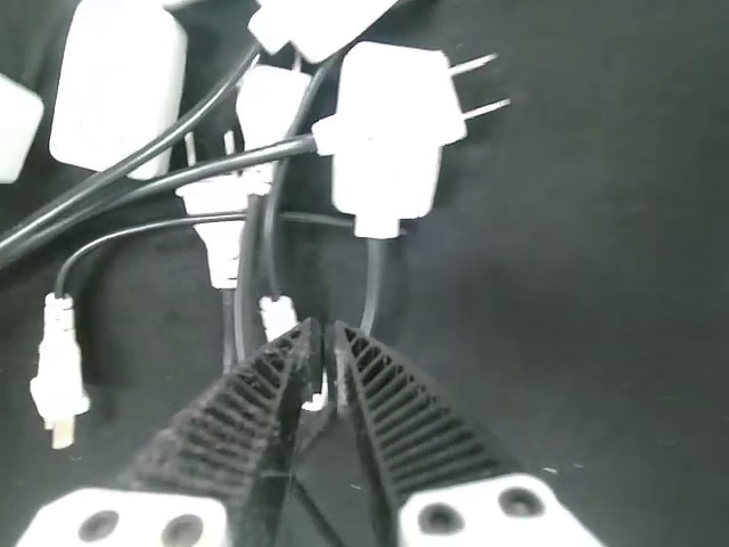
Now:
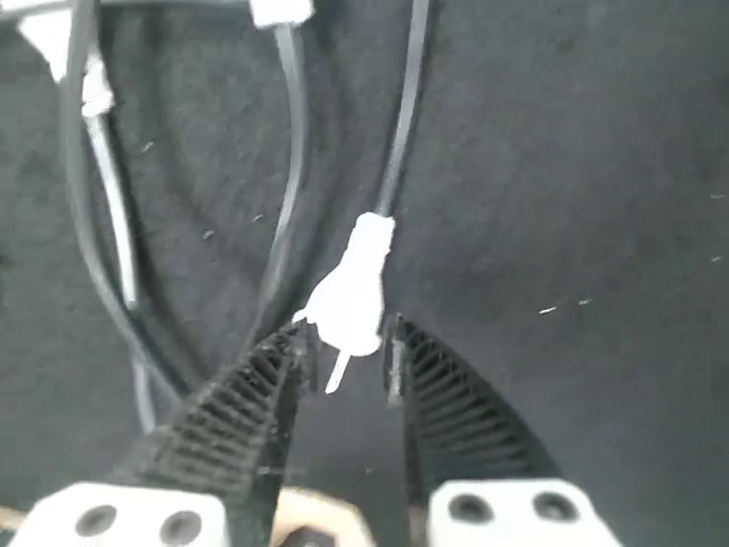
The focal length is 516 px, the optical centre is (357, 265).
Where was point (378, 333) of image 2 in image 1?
hidden
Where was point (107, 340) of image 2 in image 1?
hidden
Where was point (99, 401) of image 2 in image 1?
hidden
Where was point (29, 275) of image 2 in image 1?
[148, 393]
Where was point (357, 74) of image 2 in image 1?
[427, 283]
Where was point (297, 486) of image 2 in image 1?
out of view
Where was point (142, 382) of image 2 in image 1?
hidden
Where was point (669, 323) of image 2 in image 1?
[634, 484]
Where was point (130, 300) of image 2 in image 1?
hidden
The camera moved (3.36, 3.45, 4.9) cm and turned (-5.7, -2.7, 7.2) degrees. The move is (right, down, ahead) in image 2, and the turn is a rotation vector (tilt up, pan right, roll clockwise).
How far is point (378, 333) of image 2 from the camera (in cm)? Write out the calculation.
Match in image 1: hidden, so can't triangulate
Depth ≈ 16.3 cm
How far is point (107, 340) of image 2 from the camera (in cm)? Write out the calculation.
Match in image 1: hidden, so can't triangulate
Depth ≈ 16.2 cm
